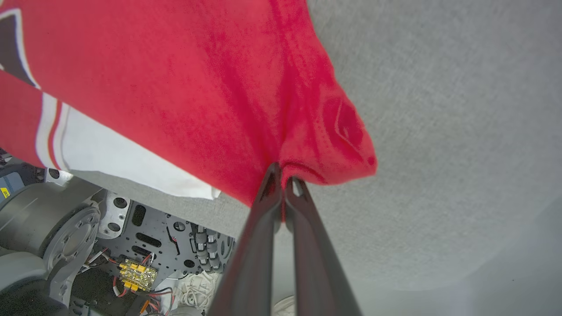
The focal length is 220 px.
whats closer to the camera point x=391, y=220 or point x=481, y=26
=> point x=481, y=26
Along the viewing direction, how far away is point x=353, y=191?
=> roughly 16.7cm
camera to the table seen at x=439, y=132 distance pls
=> roughly 15.0cm
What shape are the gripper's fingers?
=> Long, narrow and tapered
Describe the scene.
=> A gripper is pinching a piece of red fabric with white areas and a dark patch, which lies on a plain grey surface. In the lower left corner there is robotic or mechanical hardware, with metal plates, wires and a small yellowish circuit board.
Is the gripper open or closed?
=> The gripper is closed, with its fingertips together on the fabric.
